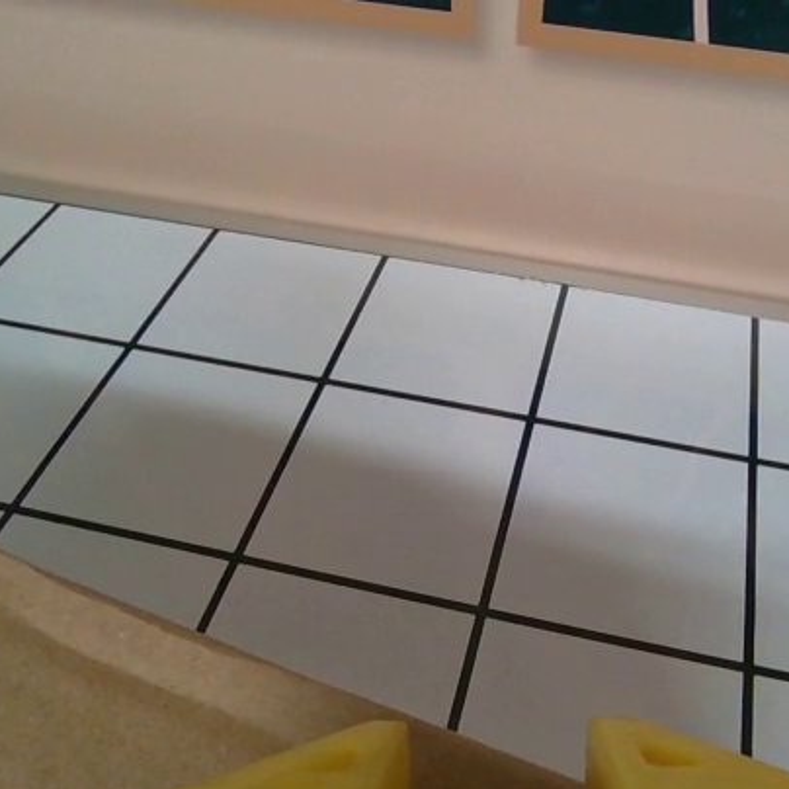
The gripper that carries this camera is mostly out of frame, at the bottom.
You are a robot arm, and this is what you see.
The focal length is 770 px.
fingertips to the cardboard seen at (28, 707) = 7.4cm
